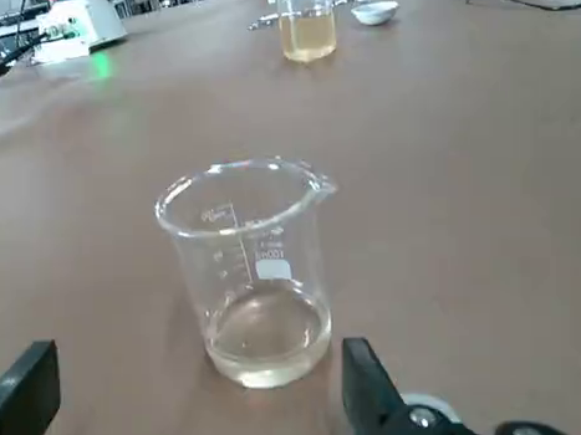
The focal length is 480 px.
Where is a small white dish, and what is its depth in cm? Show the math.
Position in the image: (373, 14)
Endpoints: (353, 13), (395, 13)
Size in pixels = 395 - 353 = 42 px
Physical size ~ 5.9 cm
Distance from the camera = focal length * physical size / size in pixels = 480 * 5.9 / 42 = 67.4 cm
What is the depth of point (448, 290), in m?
0.21
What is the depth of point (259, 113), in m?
0.47
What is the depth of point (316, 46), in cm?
61.1
